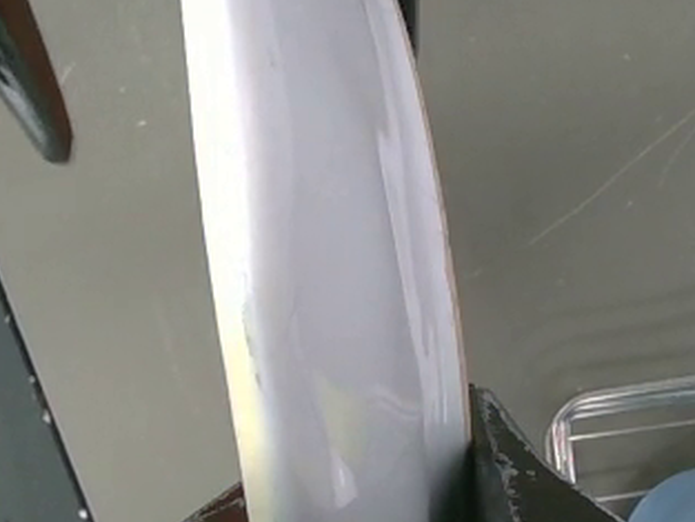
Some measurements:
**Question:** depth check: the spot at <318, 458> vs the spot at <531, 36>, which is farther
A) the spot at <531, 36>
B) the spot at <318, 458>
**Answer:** A)

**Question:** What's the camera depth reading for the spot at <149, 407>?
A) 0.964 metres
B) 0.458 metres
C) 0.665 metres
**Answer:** B)

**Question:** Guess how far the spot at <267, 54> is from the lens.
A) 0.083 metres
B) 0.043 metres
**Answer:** A)

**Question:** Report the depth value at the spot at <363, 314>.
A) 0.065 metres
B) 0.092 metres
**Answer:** B)

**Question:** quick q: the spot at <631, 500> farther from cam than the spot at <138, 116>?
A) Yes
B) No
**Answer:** B)

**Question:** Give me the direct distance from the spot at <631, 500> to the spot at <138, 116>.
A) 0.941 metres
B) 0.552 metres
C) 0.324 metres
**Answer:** C)

